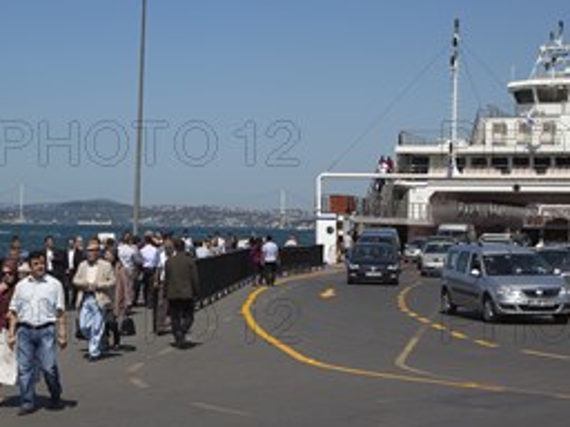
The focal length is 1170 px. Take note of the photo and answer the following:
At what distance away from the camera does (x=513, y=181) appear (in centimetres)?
5568

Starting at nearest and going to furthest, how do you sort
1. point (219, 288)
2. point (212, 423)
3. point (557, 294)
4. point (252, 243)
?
point (212, 423) → point (557, 294) → point (219, 288) → point (252, 243)

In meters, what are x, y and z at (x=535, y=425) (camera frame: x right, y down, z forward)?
(2.50, 2.13, 11.96)

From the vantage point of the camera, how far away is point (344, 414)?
41.0 feet

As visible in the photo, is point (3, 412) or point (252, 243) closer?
point (3, 412)

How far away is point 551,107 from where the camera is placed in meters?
65.5

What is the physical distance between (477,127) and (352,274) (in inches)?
1022

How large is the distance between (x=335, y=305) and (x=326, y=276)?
17.3 m

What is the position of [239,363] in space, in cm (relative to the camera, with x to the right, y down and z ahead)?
(-67, 221, 1726)

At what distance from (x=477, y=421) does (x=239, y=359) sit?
6.28m

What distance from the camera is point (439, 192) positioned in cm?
5945

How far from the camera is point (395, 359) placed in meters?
17.9

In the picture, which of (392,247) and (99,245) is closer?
(99,245)

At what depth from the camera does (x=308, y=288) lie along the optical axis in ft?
126

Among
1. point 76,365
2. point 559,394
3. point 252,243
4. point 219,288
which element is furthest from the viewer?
point 252,243

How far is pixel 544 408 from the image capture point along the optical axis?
43.3 feet

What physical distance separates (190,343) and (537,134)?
44447 millimetres

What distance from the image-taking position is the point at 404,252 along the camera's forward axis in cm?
5873

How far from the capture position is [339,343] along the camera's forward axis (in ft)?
66.5

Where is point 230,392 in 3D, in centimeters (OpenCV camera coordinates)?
(-67, 218, 1425)

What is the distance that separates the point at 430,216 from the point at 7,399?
47601 mm

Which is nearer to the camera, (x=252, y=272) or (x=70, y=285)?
(x=70, y=285)

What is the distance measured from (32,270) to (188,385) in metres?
3.12
